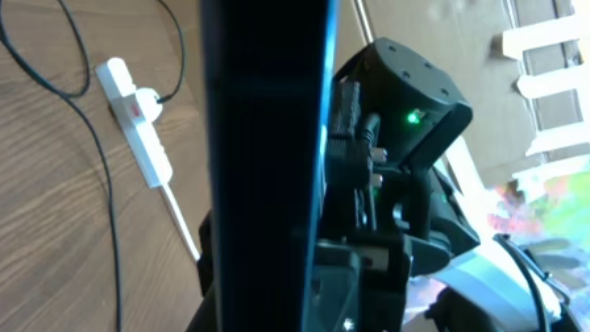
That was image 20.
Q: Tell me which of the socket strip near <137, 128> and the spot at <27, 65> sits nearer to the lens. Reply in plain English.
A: The socket strip near <137, 128> and the spot at <27, 65> differ in depth, and the closer of them is the spot at <27, 65>.
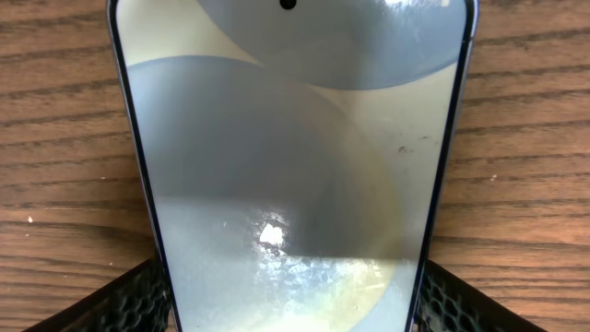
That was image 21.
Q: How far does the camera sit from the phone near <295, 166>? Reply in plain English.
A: The phone near <295, 166> is at a depth of 7.0 cm.
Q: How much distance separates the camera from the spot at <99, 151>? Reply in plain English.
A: The camera sees the spot at <99, 151> at a depth of 8.1 cm.
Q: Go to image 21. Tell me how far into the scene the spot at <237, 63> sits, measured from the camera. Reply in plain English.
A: The estimated depth of the spot at <237, 63> from the camera is 6.1 cm.
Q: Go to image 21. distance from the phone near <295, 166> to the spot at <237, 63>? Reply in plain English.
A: The 3D distance between the phone near <295, 166> and the spot at <237, 63> comes to 2.6 cm.
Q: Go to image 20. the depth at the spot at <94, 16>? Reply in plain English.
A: The spot at <94, 16> is at a depth of 64.6 cm.
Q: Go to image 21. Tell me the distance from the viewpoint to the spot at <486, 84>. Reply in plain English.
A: The spot at <486, 84> appears at a camera distance of 7.3 cm.
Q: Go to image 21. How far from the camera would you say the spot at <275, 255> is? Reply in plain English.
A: Looking through the camera, the spot at <275, 255> is about 8.1 cm away.
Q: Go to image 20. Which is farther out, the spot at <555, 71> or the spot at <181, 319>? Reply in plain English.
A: Of the pair the spot at <555, 71> and the spot at <181, 319>, the one farther out is the spot at <555, 71>.
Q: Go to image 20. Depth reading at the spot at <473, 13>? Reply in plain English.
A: Relative to the camera, the spot at <473, 13> sits at a depth of 95.3 cm.
